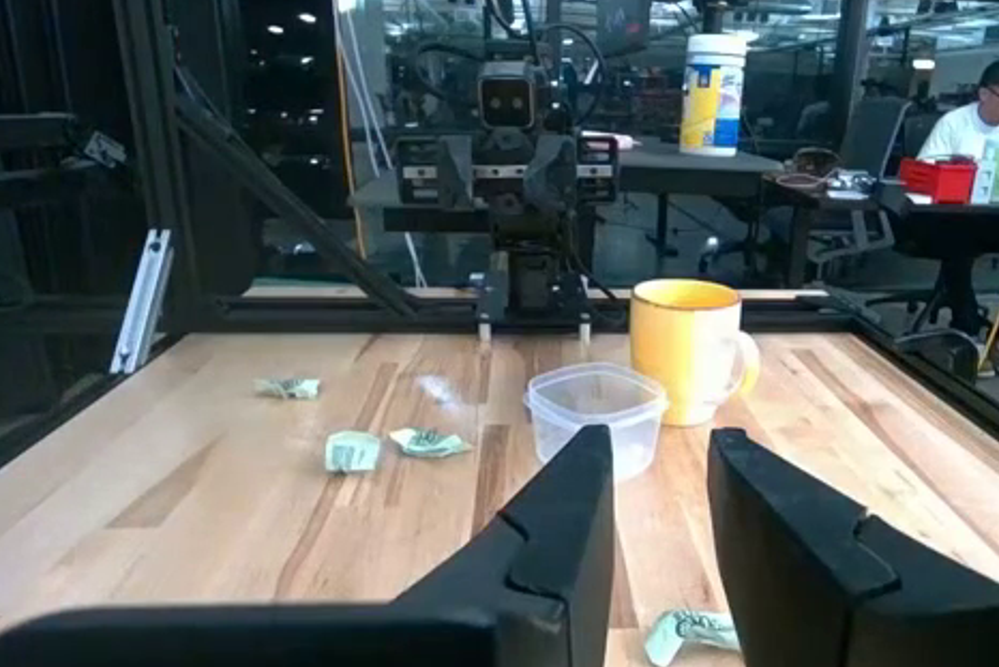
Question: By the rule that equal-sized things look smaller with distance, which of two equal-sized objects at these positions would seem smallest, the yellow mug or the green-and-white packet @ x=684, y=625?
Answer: The yellow mug.

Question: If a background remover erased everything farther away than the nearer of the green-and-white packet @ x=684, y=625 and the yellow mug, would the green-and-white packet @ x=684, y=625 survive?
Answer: Yes.

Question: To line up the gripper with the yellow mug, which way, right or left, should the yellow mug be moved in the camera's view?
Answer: Left.

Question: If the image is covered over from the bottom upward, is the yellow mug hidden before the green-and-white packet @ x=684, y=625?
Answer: No.

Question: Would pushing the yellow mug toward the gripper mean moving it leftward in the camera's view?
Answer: Yes.

